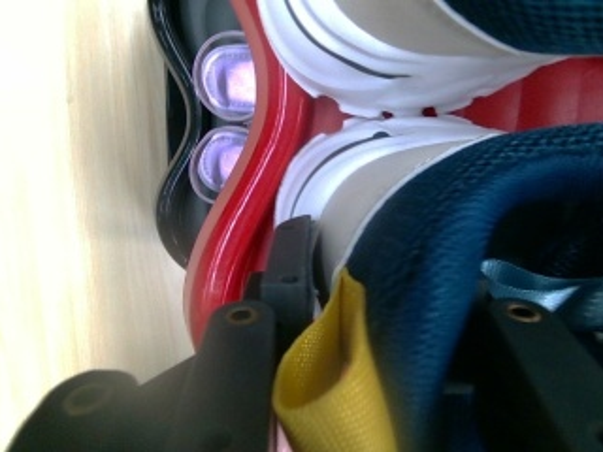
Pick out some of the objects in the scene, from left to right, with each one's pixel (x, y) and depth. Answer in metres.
clear purple plastic container: [213, 159]; 0.319 m
clear purple plastic container: [223, 70]; 0.311 m

